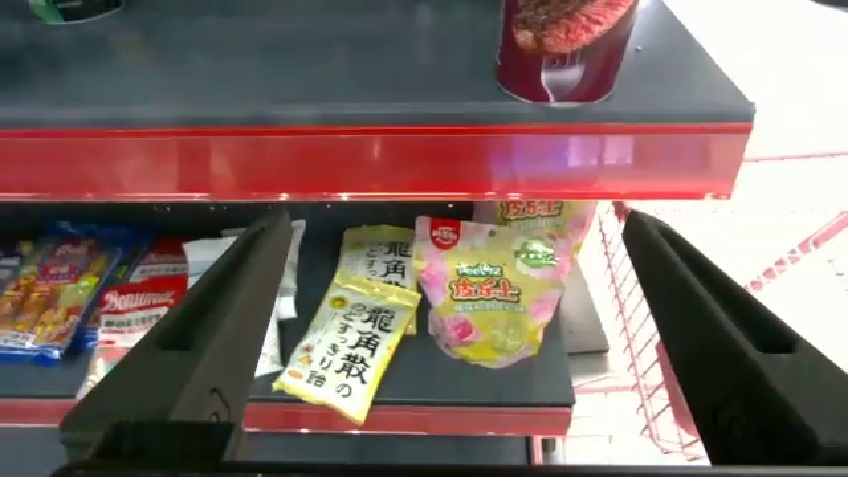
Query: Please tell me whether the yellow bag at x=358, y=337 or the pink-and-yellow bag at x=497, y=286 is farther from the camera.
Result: the yellow bag
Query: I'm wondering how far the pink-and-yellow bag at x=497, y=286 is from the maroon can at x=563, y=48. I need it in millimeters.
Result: 325 millimeters
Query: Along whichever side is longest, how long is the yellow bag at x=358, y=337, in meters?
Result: 0.183 meters
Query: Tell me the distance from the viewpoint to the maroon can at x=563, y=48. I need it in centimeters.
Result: 20.5 centimeters
